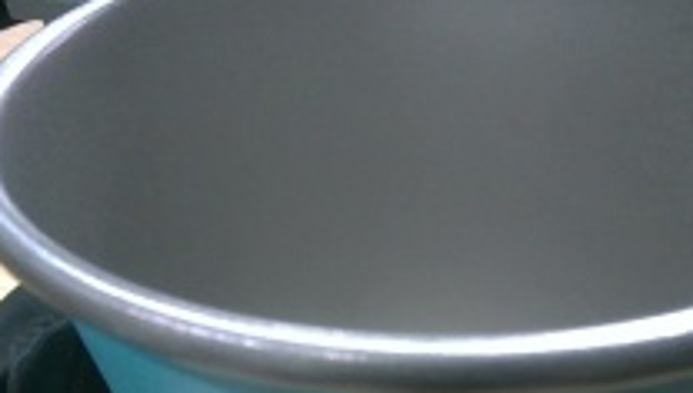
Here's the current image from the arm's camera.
If you measured from the camera, would pixel <34, 14> or pixel <608, 364> be closer? Tell me briefly.
Closer: pixel <608, 364>
At what distance from the camera does pixel <408, 81> appear? Report lengths in m. Tell me briefly.
0.100m.
I'm checking: pixel <88, 391> further than 0.054m from the camera? (Y/N)
Y.
How much distance lies between pixel <408, 81> and pixel <88, 391>, point to point? Report lengths in m. Tell me briefly.
Looks like 0.056m.
I want to know how far pixel <34, 14> is from pixel <608, 364>. Report lengths in m. Tell me briefly.
My estimate is 0.299m.
